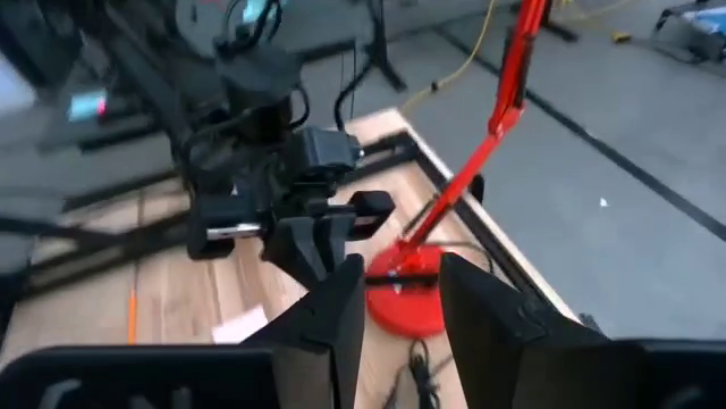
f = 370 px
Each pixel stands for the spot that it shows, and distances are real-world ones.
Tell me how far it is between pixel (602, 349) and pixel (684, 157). 7.9 feet.
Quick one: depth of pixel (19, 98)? 9.1 feet.
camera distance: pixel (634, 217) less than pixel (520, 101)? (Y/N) N.
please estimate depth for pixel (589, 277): 4.8 feet.
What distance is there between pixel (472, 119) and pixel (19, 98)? 11.0 feet.
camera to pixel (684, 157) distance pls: 6.0 feet.
